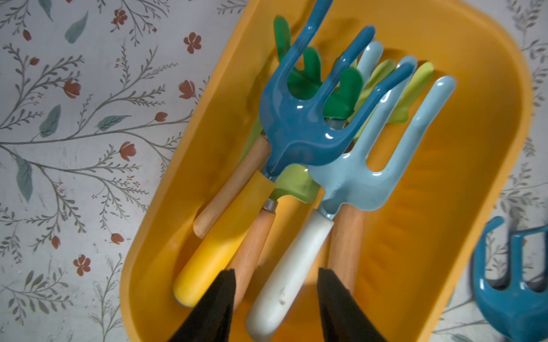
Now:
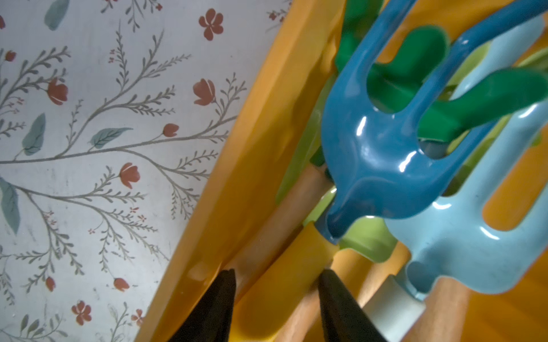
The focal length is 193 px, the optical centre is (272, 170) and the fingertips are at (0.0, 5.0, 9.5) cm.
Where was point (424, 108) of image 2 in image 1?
[326, 96]
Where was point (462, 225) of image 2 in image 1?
[356, 171]
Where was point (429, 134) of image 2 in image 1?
[333, 114]
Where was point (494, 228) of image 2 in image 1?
[373, 170]
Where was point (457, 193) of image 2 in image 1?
[351, 151]
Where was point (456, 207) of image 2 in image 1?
[351, 160]
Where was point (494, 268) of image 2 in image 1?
[373, 195]
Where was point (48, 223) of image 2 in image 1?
[57, 191]
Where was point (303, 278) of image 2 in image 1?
[255, 205]
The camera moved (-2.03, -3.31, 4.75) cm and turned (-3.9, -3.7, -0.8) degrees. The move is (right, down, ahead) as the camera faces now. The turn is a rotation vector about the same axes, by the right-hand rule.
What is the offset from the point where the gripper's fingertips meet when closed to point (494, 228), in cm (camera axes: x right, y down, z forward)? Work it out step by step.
In image 1: (373, 170)
Lens distortion: small
Corrected for the turn = (373, 170) rotated by (3.9, 3.7, 0.8) degrees = (390, 158)
Disparity in x = 390 - 494 = -104 px
Pixels from centre = 390 - 272 = 118 px
Depth = (focal length * move right - pixels from centre * move ahead) / disparity = (193 * (-2.03) - 118 * 4.75) / (-104) = (-391.79 - 560.5) / (-104) = -952.29 / (-104) = 9.2 cm
Right of the camera ~ 10.7 cm
Down from the camera ~ 2.6 cm
From the fingertips = (right, down, depth) - fingertips = (10.7, 2.6, 9.2) - (0.0, 5.0, 9.5) = (10.7, -2.4, -0.3) cm
If I closed now, would that point be between the fingertips? no
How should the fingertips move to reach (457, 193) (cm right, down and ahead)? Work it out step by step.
In image 1: (351, 151)
Lens distortion: small
Corrected for the turn = (351, 151) rotated by (3.9, 3.7, 0.8) degrees = (367, 138)
Disparity in x = 367 - 457 = -90 px
Pixels from centre = 367 - 272 = 95 px
Depth = (focal length * move right - pixels from centre * move ahead) / disparity = (193 * (-2.03) - 95 * 4.75) / (-90) = (-391.79 - 451.25) / (-90) = -843.04 / (-90) = 9.4 cm
Right of the camera = (x - centre x) * depth / focal length = (457 - 272) * 9.4 / 193 = 9.0 cm
Down from the camera = (y - centre y) * depth / focal length = (193 - 170) * 9.4 / 193 = 1.1 cm
From the fingertips = (right, down, depth) - fingertips = (9.0, 1.1, 9.4) - (0.0, 5.0, 9.5) = (9.0, -3.9, -0.1) cm
If I closed now, would that point be between the fingertips? no
